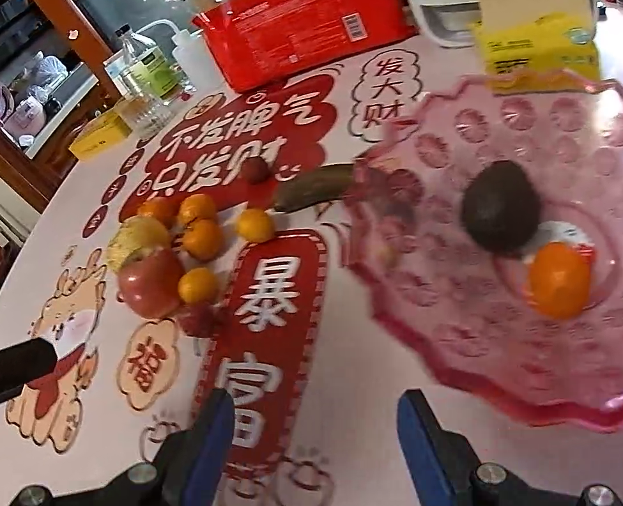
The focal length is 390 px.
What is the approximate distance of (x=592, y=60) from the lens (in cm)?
29.6

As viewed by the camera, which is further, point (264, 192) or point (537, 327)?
point (264, 192)

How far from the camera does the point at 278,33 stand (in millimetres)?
498

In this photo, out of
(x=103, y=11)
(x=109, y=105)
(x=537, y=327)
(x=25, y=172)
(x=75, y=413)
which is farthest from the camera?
(x=109, y=105)

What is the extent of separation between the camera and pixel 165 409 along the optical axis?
28.9 cm

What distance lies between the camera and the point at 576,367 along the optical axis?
15.9 cm

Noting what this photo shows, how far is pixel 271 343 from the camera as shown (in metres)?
0.29

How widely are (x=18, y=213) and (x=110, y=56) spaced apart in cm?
105.3

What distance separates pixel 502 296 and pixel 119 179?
0.60 metres

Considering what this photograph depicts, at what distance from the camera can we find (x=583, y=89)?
0.785 feet

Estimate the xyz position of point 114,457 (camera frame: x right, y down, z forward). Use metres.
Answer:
(-0.177, 0.176, 0.278)

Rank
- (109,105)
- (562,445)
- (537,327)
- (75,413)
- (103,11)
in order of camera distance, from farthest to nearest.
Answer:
(109,105) > (103,11) > (75,413) > (537,327) > (562,445)

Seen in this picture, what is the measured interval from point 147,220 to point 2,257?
142.4cm

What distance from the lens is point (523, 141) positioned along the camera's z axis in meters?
0.27

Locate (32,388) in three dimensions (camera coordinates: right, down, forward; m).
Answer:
(-0.360, 0.162, 0.386)

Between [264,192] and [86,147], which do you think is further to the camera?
[86,147]

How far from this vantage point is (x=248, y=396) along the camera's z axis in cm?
26.8

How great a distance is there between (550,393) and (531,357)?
1.28 inches

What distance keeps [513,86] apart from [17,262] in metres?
0.87

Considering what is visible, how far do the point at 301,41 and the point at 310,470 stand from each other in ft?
1.74

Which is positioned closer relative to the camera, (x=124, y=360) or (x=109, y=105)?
(x=124, y=360)

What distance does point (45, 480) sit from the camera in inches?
11.49

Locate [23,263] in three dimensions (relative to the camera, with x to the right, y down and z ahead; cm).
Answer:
(-56.7, 0.4, 62.0)
